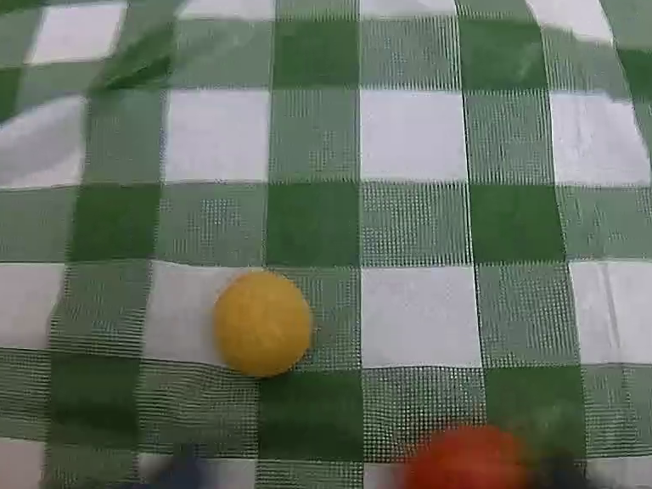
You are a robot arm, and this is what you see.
Suppose a light puff of air blows the small yellow fruit at pixel 261,321 slightly toward the camera's right. Do the small yellow fruit at pixel 261,321 and the red tomato at pixel 463,486 end up closer together or further apart?
[1] further apart [2] closer together
Answer: [2]
Assuming the lens faces south, is the small yellow fruit at pixel 261,321 west or east of the red tomato at pixel 463,486?
[1] west [2] east
Answer: [2]
Using the usual image convention with the origin at the top-left corner, which has a greater row index: the red tomato at pixel 463,486 or the small yellow fruit at pixel 261,321?
[1] the red tomato [2] the small yellow fruit
Answer: [1]
